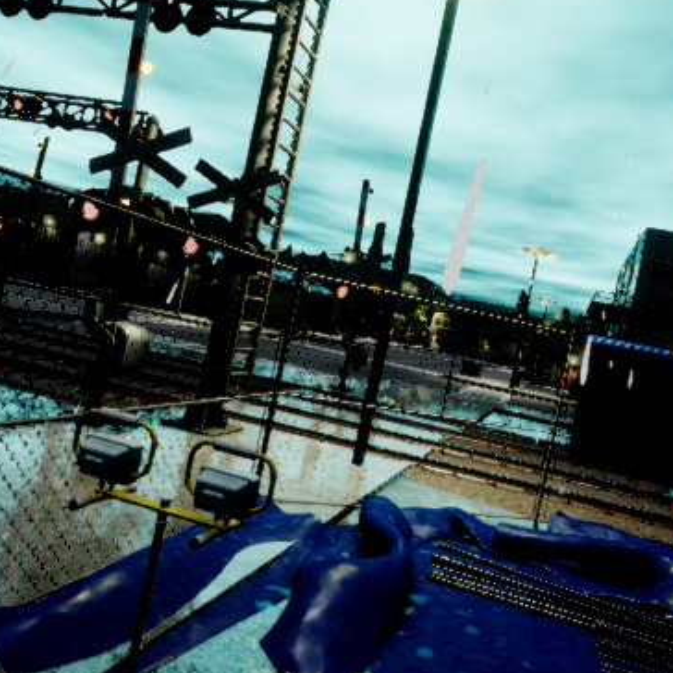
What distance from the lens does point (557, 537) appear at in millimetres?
7014

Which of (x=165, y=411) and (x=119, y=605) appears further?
(x=165, y=411)

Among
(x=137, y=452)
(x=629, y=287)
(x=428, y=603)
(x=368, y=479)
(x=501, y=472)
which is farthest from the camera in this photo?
(x=629, y=287)

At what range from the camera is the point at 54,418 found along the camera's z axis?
15.2 feet

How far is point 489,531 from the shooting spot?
8.20m

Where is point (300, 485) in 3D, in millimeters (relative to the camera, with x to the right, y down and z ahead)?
(-458, 2193, 8926)

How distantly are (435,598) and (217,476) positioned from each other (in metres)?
3.71

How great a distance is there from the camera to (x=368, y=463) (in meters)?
11.0

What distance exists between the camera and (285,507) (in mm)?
7854

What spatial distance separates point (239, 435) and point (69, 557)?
19.2 feet

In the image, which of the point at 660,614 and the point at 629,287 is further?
the point at 629,287

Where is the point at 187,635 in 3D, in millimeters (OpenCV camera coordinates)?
(-1097, 2304, 4835)

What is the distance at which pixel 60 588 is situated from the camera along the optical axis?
16.6ft

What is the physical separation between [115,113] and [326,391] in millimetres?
13332

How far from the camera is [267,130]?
11.2 metres

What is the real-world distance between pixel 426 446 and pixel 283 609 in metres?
8.87

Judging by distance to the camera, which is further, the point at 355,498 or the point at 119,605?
the point at 355,498

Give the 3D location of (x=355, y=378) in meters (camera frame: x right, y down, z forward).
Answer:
(1.15, 2.05, 29.24)

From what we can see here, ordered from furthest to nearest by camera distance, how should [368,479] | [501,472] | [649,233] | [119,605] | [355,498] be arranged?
[649,233], [501,472], [368,479], [355,498], [119,605]

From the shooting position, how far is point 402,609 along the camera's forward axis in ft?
17.9

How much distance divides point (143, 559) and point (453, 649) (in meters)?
2.73

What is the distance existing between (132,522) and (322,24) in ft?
30.9

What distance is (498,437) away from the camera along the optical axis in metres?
16.8
